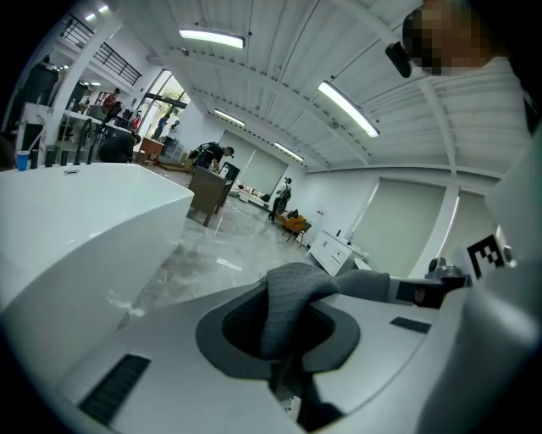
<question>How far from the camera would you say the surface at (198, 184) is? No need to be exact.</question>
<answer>5 ft</answer>
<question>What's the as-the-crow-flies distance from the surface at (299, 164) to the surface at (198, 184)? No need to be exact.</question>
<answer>14 ft</answer>
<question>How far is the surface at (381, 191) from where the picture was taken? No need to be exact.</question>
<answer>8 ft</answer>
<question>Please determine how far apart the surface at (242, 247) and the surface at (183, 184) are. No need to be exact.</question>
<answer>9 ft</answer>
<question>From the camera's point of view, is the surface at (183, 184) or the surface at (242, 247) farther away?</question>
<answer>the surface at (183, 184)</answer>
